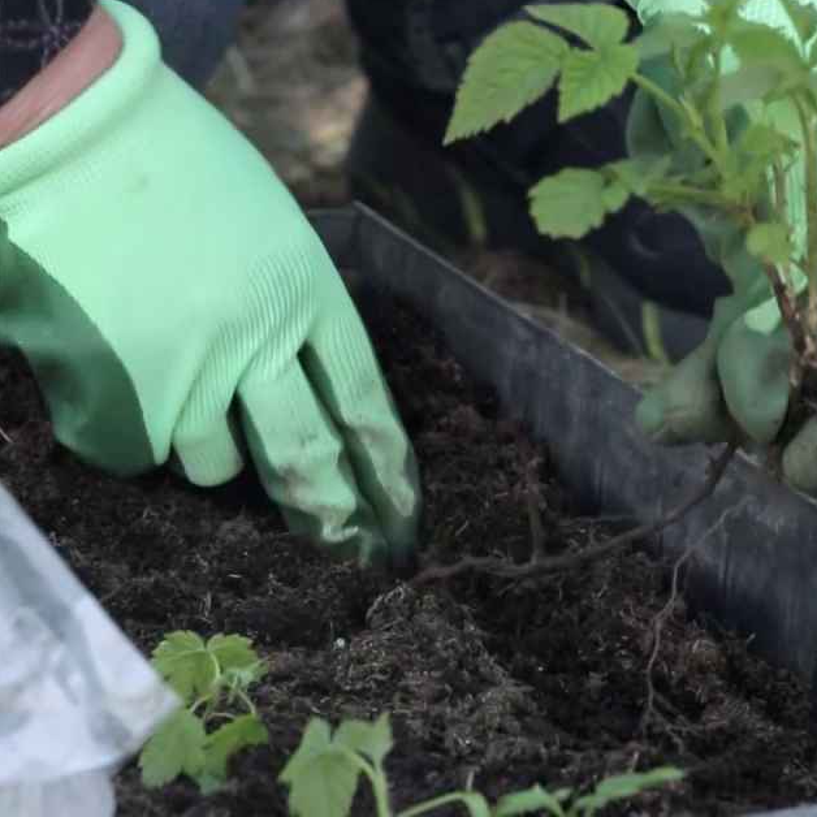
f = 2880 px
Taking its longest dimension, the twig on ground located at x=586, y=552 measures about 12.4 cm.
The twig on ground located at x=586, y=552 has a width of 0.5 cm.
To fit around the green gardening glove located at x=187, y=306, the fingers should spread 12.2 cm.
